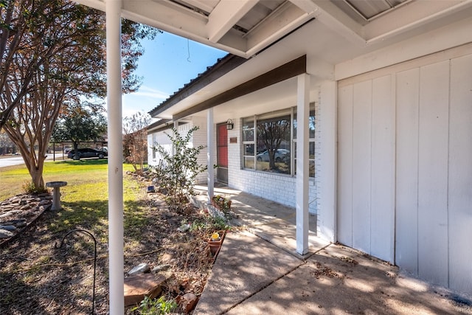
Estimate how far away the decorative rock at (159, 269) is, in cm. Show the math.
Edge pixels: (151, 270), (170, 265)
Physical size ≈ 24.3 cm
Size in the image = √((170 - 151)² + (270 - 265)²) = 20 px
Focal length ≈ 220 px
Distance from the camera = focal length · physical size / size in the image = 220 · 24.3 / 20 = 267.3 cm
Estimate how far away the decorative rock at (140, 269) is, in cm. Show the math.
Edge pixels: (127, 273), (150, 268)
Physical size ≈ 27.7 cm
Size in the image = √((150 - 127)² + (273 - 268)²) = 24 px
Distance from the camera = focal length · physical size / size in the image = 220 · 27.7 / 24 = 253.9 cm
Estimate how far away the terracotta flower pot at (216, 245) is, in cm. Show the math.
Edge pixels: (222, 230), (211, 255)
Physical size ≈ 39.1 cm
Size in the image = √((222 - 211)² + (255 - 230)²) = 27 px
Distance from the camera = focal length · physical size / size in the image = 220 · 39.1 / 27 = 318.6 cm
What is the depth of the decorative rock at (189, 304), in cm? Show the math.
Edge pixels: (189, 292), (189, 313)
Physical size ≈ 20.1 cm
Size in the image = 313 - 292 = 21 px
Distance from the camera = focal length · physical size / size in the image = 220 · 20.1 / 21 = 210.6 cm
